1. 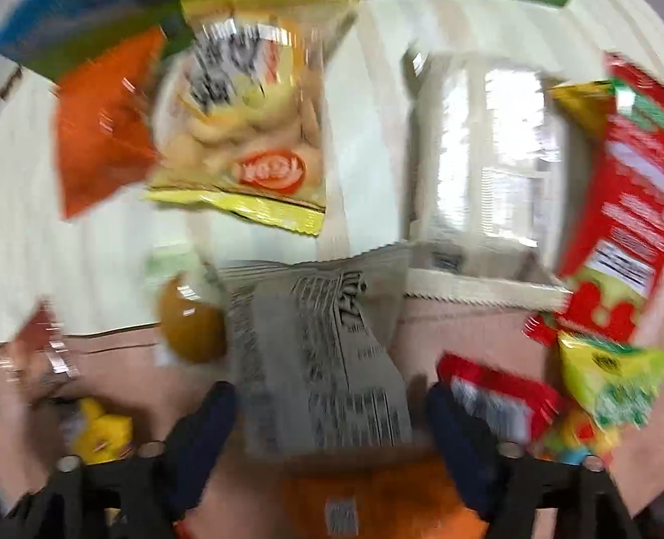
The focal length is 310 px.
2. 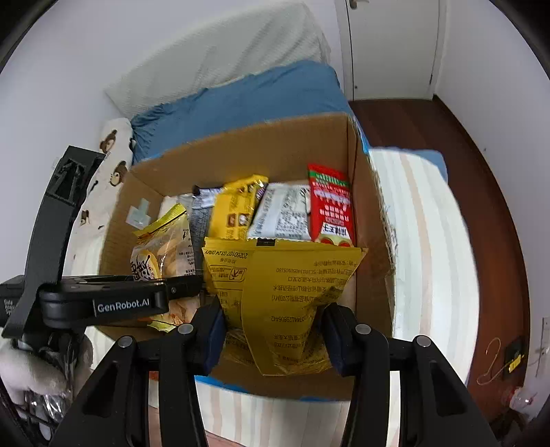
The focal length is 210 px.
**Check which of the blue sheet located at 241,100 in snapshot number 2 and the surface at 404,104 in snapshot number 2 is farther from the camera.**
the surface at 404,104 in snapshot number 2

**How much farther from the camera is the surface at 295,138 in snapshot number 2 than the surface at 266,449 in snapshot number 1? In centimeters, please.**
11.3cm

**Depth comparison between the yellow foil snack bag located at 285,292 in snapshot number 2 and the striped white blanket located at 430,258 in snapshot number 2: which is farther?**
the striped white blanket

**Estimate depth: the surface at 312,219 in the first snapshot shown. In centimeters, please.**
roughly 12.0cm

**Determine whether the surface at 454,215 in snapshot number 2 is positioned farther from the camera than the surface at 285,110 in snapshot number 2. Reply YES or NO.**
NO

